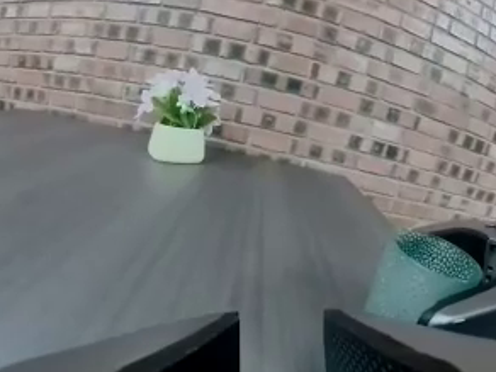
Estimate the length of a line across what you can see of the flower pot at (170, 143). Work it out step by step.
Physical size: about 11.7 cm
Opposite edges: (150, 141), (204, 149)
Size in pixels = sqrt((204 - 150)^2 + (149 - 141)^2) = 55 px
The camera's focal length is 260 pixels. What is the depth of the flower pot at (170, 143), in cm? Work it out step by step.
Distance from the camera = focal length * physical size / size in pixels = 260 * 11.7 / 55 = 55.3 cm
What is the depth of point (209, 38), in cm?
67.0
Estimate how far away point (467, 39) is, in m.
0.71
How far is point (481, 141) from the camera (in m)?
0.83
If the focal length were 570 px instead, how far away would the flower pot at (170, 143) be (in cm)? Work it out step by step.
Distance from the camera = focal length * physical size / size in pixels = 570 * 11.7 / 55 = 121.3 cm
